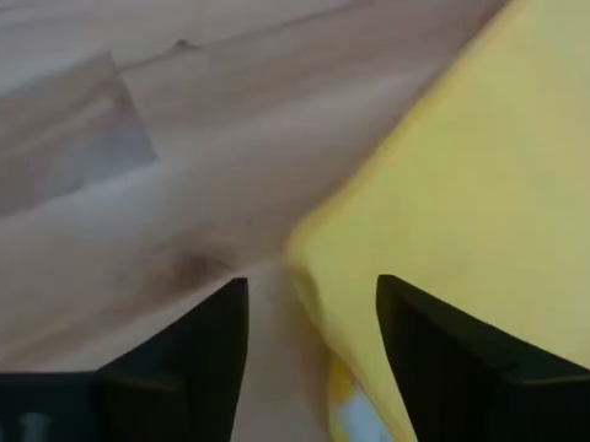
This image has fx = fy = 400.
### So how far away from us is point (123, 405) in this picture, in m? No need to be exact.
~0.04 m

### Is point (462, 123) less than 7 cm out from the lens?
No

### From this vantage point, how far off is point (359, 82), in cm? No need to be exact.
~15 cm

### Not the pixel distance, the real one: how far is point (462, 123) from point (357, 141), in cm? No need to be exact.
~5 cm

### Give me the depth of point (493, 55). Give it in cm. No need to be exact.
~17 cm

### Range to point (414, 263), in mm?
~147 mm

